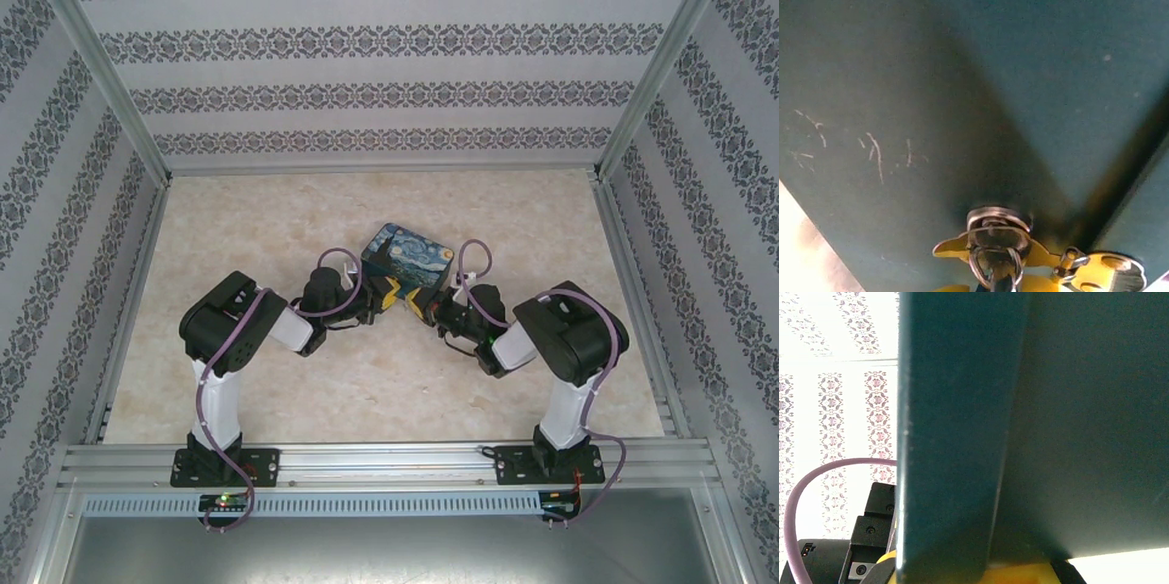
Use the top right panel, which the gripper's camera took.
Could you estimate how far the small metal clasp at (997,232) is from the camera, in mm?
76 mm.
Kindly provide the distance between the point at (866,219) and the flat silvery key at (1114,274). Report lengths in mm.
58 mm.
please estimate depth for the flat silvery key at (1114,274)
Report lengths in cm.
8.6 cm.
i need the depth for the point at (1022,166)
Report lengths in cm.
6.9 cm.
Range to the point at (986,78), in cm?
5.7 cm.
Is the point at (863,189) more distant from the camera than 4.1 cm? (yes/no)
Yes.
